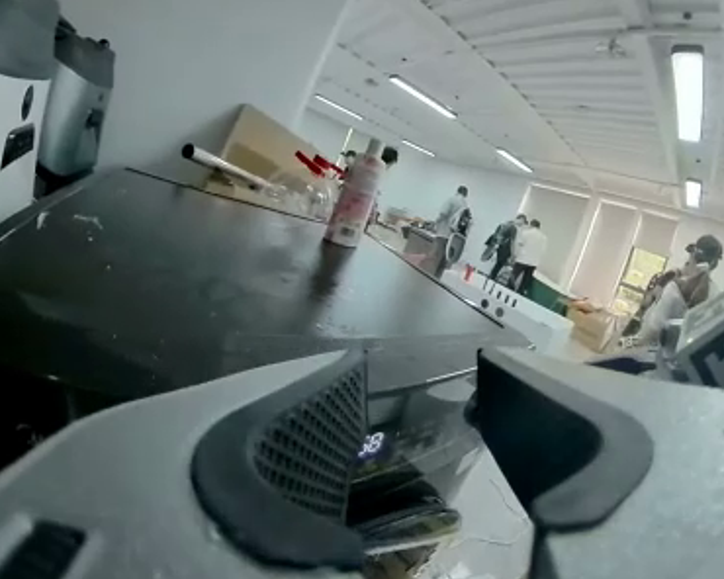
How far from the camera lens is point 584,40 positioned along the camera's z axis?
50.94 inches

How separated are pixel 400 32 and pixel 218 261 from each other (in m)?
3.343

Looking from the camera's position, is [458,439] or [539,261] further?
[539,261]

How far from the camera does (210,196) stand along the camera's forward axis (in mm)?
558

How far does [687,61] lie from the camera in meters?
0.656

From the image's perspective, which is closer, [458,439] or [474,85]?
[458,439]

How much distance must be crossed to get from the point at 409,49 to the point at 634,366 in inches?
146.69

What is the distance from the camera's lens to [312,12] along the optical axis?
111.9 centimetres

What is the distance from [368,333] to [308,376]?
212mm

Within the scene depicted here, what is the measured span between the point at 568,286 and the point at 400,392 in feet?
15.863

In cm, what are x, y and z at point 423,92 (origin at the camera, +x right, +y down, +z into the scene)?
(74.5, -260.2, 329.2)

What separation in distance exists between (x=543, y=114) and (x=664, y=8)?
7.879 feet

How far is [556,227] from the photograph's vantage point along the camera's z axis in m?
4.045

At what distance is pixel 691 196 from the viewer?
2.183 m

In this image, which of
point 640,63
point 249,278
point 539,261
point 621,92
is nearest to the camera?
point 249,278

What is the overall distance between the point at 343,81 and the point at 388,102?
88.8 centimetres

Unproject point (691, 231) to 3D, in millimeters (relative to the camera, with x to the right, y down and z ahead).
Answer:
(4597, -488, 2569)

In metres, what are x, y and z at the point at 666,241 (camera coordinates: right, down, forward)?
(4.306, -0.404, 2.862)

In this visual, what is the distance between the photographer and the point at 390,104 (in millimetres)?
4093

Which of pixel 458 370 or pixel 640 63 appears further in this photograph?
pixel 640 63

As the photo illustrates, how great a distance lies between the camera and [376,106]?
4.227m

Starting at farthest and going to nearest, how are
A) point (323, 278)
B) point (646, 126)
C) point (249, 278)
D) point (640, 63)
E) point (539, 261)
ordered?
point (539, 261) > point (646, 126) > point (640, 63) > point (323, 278) > point (249, 278)

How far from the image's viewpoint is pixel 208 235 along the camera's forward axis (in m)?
0.382
